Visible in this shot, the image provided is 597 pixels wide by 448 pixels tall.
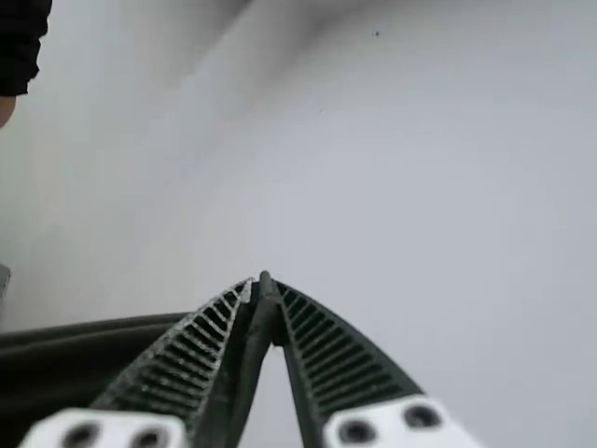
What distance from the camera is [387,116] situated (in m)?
0.823

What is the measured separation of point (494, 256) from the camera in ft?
1.733

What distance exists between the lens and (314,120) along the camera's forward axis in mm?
999

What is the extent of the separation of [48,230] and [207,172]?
0.520 m

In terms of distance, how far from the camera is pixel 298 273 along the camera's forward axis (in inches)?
30.75

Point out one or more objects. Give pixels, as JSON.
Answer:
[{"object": "dark green shirt", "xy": [83, 360]}]

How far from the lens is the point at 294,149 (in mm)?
1000

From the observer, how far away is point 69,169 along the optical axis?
130.0 cm

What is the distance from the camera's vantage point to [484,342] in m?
0.487

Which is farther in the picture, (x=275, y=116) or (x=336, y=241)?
(x=275, y=116)

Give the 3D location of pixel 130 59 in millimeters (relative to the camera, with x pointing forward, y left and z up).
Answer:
(1298, 498, 486)

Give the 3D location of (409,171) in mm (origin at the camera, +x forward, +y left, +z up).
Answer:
(707, -195, 79)

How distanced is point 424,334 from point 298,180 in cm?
47.3

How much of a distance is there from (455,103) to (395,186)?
0.563ft

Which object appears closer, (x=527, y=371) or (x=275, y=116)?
(x=527, y=371)

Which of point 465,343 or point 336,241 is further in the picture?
point 336,241

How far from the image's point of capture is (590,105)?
0.537 metres

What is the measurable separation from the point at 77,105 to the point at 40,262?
0.490 meters
